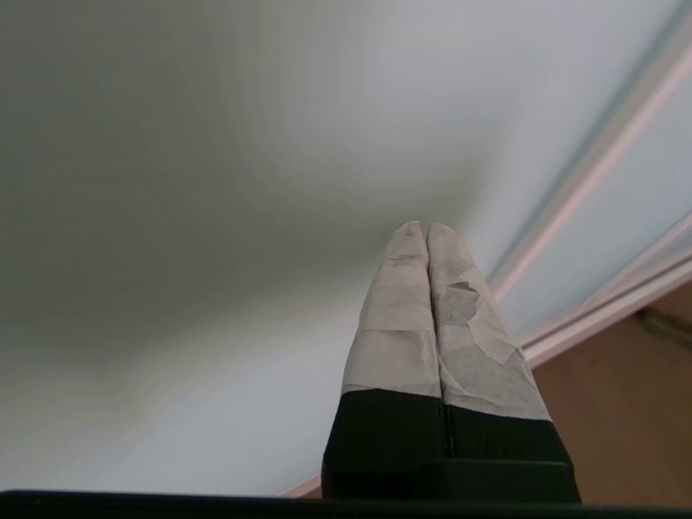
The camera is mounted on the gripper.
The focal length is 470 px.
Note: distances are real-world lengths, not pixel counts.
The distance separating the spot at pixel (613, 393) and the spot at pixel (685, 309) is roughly 9.1 inches.
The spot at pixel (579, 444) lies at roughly 29.6 inches from the camera.
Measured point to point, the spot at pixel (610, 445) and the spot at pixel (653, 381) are 5.8 inches apart.
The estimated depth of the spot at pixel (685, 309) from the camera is 33.3 inches.
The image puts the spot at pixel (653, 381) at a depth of 31.5 inches.
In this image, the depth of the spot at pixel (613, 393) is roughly 31.4 inches.
